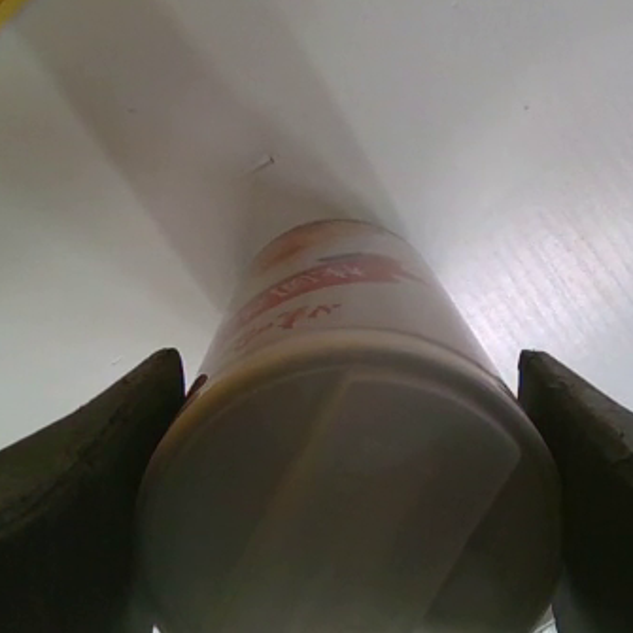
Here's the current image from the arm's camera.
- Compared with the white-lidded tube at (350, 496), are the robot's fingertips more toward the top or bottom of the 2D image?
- Top.
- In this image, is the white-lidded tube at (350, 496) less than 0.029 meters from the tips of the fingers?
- Nope.
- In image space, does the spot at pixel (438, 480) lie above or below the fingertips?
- Below.
